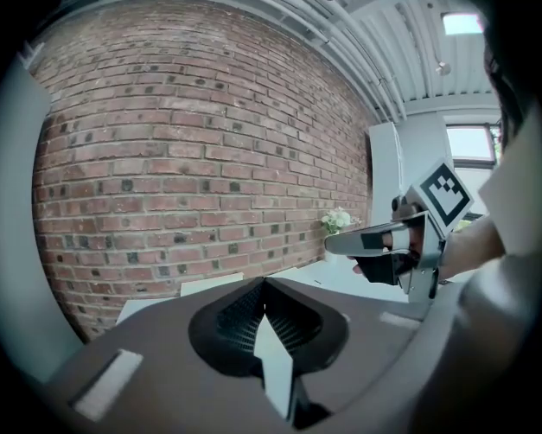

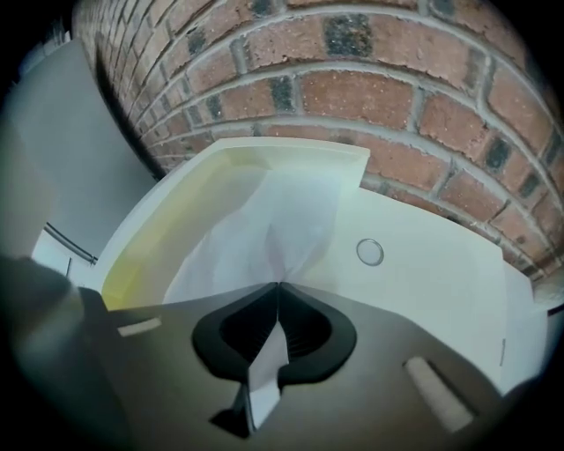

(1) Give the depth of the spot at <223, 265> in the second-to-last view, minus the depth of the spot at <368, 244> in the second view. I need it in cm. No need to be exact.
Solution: 36 centimeters
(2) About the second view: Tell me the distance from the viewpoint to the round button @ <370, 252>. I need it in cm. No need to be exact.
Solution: 11 centimeters
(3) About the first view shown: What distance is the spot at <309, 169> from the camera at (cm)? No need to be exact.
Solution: 67 centimeters
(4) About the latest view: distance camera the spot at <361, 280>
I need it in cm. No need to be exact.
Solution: 10 centimeters
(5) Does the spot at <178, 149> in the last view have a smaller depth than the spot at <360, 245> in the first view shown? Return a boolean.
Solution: false
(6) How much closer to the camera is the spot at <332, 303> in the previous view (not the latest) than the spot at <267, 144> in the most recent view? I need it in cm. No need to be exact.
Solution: 10 centimeters
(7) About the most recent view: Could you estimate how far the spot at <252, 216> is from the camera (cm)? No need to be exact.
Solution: 15 centimeters
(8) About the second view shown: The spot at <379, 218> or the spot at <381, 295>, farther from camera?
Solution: the spot at <379, 218>
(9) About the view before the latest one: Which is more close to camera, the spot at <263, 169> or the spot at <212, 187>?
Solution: the spot at <212, 187>
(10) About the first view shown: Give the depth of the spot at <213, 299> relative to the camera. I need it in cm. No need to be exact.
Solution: 7 centimeters
